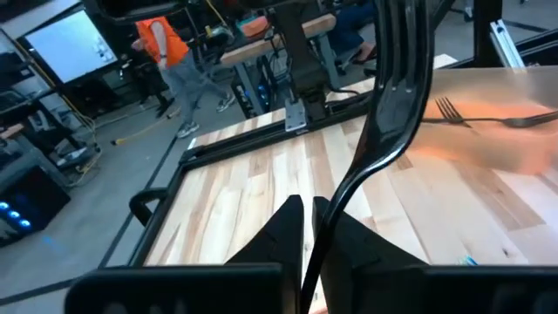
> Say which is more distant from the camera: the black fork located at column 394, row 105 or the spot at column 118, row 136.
The spot at column 118, row 136.
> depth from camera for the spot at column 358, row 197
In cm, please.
44.7cm.
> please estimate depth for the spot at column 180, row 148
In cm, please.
301.6cm.
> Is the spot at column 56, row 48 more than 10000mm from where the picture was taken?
No.
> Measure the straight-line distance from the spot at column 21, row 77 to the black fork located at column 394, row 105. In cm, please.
445.3cm.
